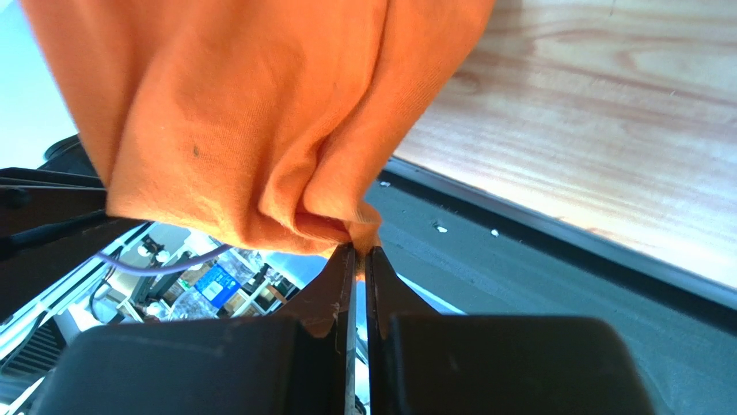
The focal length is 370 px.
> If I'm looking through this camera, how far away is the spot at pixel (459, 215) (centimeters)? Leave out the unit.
19.8
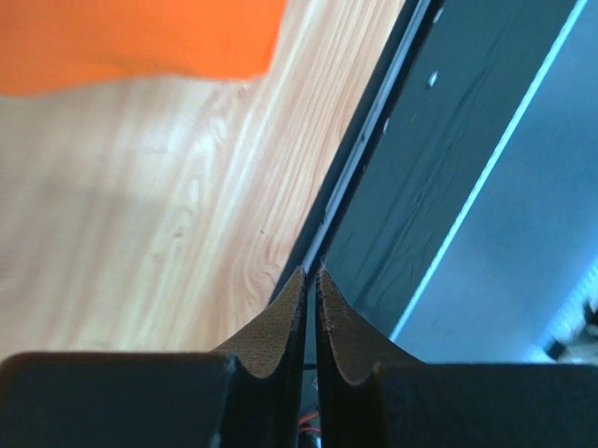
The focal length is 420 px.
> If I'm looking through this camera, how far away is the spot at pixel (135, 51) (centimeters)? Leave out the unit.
18.8
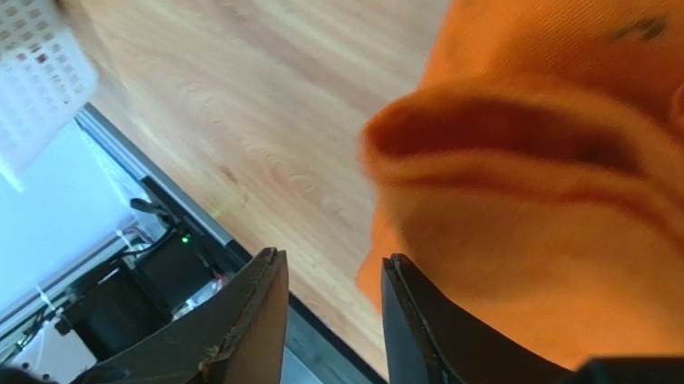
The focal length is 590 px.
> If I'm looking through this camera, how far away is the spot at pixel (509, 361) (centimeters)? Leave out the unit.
7.6
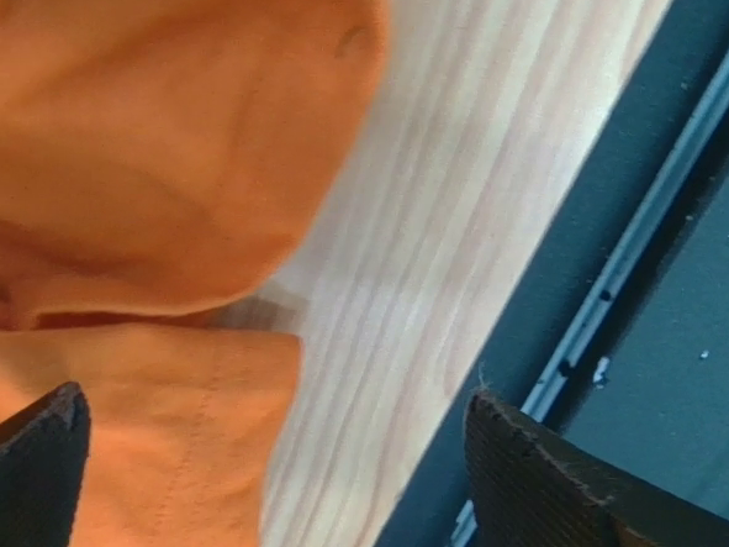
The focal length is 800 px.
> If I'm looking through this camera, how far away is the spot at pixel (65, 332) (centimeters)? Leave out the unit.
15.0
